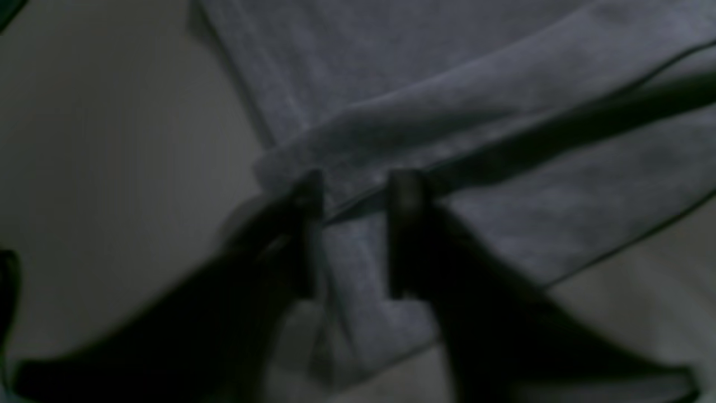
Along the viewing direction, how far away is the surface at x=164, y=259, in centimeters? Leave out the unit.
17.2

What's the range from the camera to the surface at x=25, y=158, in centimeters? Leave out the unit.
20.6

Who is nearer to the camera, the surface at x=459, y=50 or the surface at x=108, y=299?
surface at x=459, y=50

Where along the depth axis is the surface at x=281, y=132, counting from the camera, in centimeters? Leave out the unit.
16.5

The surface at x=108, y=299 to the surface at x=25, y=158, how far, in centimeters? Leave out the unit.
12.5

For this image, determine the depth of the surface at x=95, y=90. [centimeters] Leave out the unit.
19.8

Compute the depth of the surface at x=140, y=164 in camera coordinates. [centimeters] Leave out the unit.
18.3

